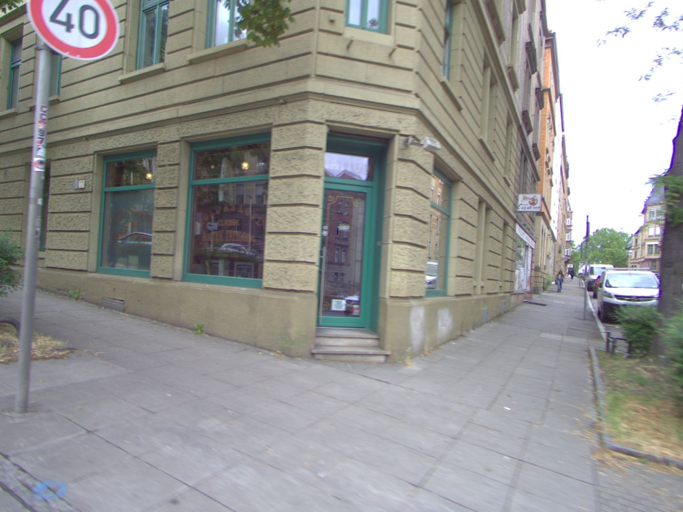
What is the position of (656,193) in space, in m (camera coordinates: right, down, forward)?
(4.89, -0.93, 6.81)

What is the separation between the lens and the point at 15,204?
9628mm

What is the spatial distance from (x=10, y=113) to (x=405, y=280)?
10.5m

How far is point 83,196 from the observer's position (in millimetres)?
8260

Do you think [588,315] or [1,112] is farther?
[588,315]

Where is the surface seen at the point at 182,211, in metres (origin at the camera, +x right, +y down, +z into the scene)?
(-2.68, -0.72, 7.02)

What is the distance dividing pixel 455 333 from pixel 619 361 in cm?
270

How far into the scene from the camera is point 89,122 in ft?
27.6

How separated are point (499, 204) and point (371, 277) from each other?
299 inches

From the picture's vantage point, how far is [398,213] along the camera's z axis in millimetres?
6075

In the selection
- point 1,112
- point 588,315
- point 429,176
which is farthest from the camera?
point 588,315

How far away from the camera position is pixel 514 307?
16.9 metres

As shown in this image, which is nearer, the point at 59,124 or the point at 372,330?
the point at 372,330

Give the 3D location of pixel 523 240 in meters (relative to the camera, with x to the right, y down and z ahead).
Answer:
(7.88, -0.64, 18.71)

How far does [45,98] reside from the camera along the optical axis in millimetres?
3023

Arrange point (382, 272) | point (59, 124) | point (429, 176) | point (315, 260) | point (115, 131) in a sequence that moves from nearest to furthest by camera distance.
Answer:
point (315, 260), point (382, 272), point (429, 176), point (115, 131), point (59, 124)

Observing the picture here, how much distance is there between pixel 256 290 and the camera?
6.16 metres

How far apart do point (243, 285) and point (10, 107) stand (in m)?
9.31

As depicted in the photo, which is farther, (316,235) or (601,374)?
(601,374)

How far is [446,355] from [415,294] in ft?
4.16

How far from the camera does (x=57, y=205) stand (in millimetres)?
8731

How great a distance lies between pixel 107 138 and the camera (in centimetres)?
803

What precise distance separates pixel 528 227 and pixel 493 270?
9.27m
